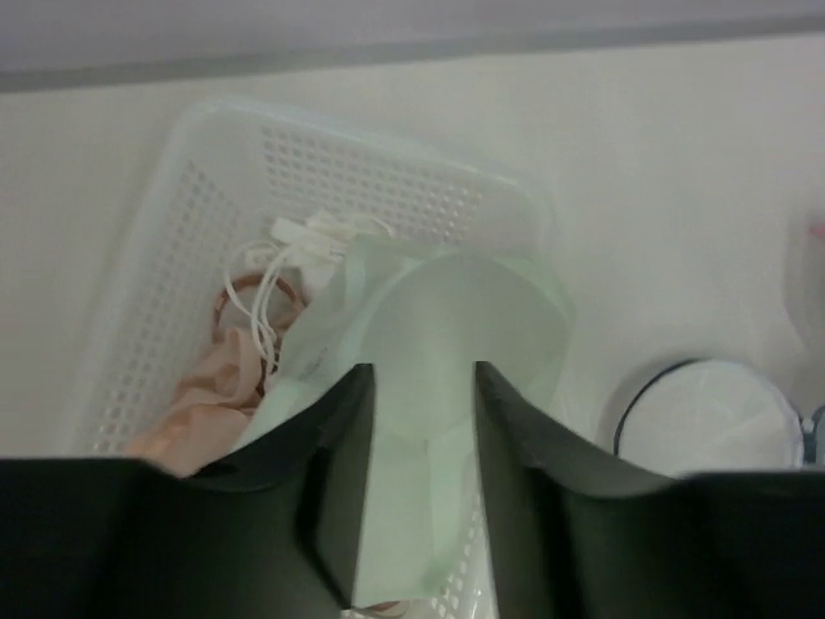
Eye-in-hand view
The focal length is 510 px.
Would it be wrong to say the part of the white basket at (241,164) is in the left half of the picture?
no
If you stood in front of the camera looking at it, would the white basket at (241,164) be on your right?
yes
